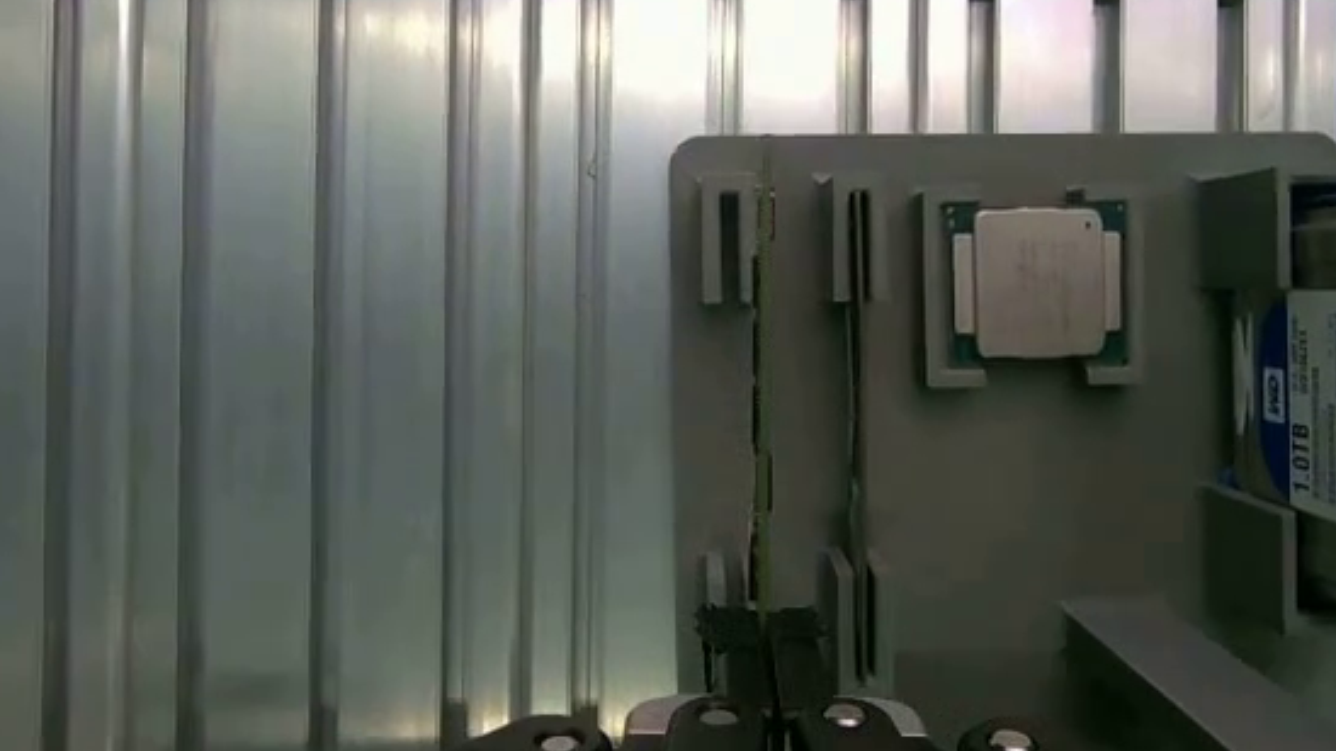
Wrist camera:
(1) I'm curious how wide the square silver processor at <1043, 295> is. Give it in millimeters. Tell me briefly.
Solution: To grasp the square silver processor at <1043, 295>, the gripper must open about 38 mm.
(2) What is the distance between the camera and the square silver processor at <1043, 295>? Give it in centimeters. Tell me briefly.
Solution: The square silver processor at <1043, 295> has a depth from the camera of 27.4 cm.
